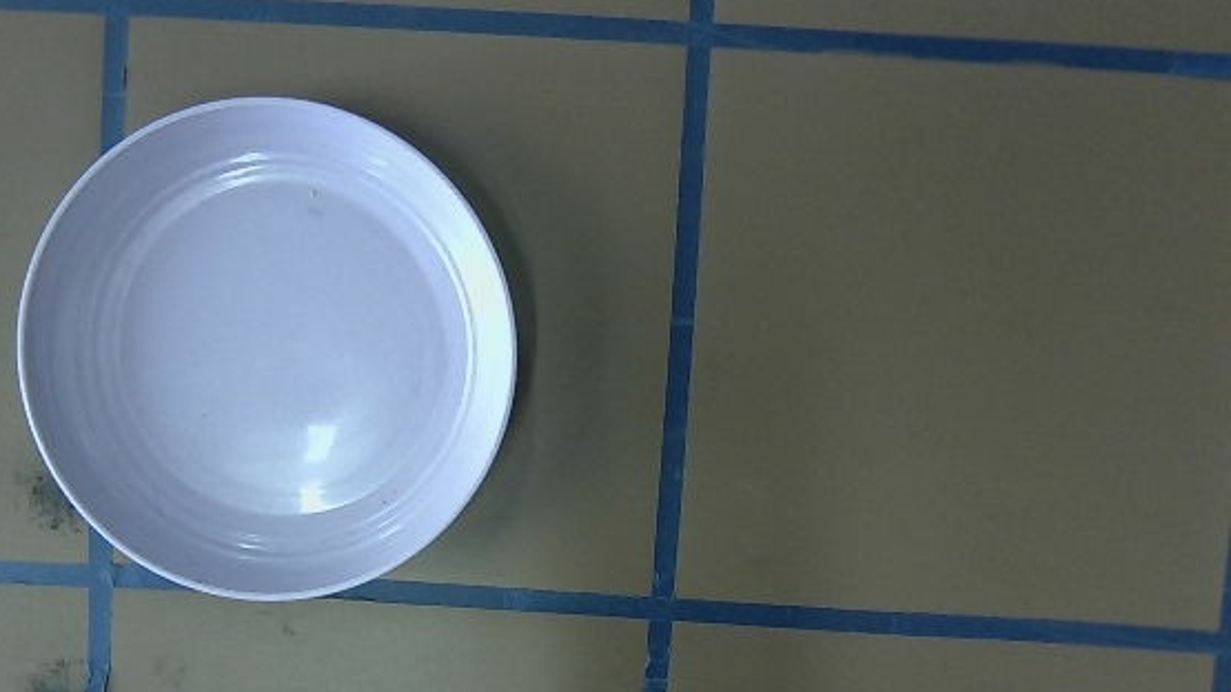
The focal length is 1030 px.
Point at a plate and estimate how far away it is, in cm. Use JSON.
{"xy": [267, 329], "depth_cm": 43.3}
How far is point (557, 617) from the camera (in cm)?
44.2
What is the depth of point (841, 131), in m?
0.43
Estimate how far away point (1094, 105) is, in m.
0.42
